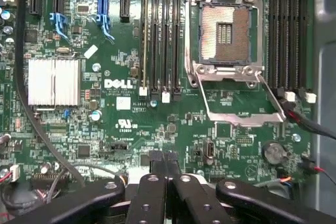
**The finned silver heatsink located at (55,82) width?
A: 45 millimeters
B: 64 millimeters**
A

